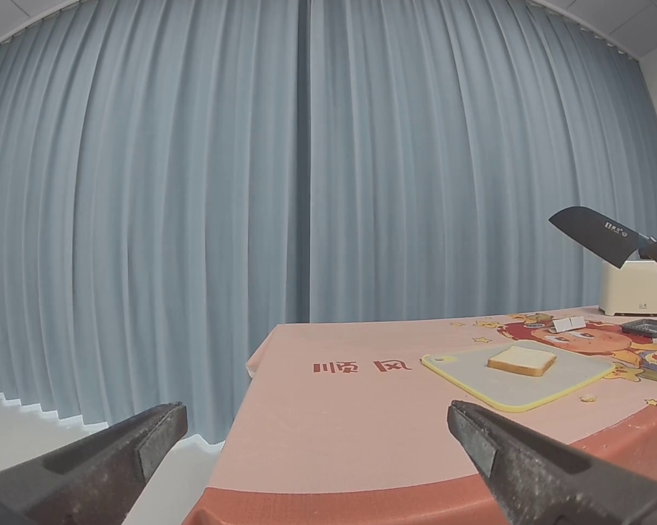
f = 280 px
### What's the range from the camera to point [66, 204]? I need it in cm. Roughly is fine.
105 cm.

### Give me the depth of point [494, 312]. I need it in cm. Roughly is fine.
I'd say 130 cm.

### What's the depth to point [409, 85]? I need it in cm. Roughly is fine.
About 129 cm from the camera.

